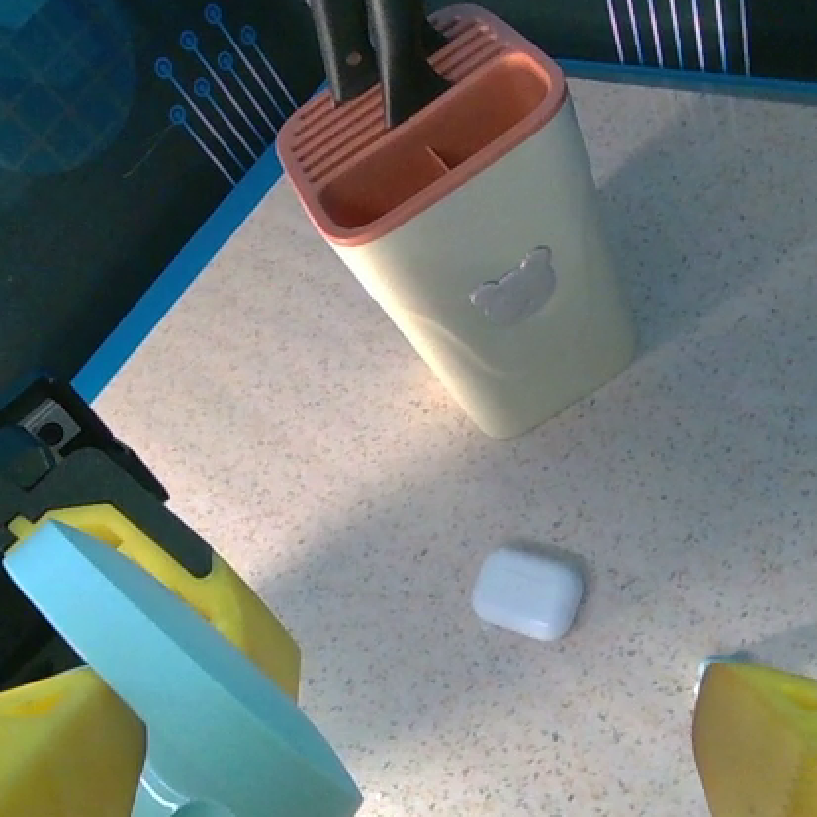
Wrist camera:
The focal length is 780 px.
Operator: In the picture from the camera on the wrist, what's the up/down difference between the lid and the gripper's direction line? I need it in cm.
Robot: In the tool frame, the up-or-down offset from the tool line to the lid is 0.7 centimeters up.
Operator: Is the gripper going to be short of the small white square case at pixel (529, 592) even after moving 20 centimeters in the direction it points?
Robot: yes
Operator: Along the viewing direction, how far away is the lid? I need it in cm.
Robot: Measured from the camera, the lid is 8.5 centimeters away.
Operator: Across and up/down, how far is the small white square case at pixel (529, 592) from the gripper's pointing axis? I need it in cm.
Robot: In the gripper frame, pointing the fingers straight at the small white square case at pixel (529, 592) calls for a shift of 6.4 centimeters right and 20.0 centimeters down.
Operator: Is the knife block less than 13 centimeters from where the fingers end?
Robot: no
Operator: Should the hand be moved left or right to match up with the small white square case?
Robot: The small white square case lies to the gripper's right.
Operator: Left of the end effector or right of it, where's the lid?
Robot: To reach the lid, the hand has to go left.
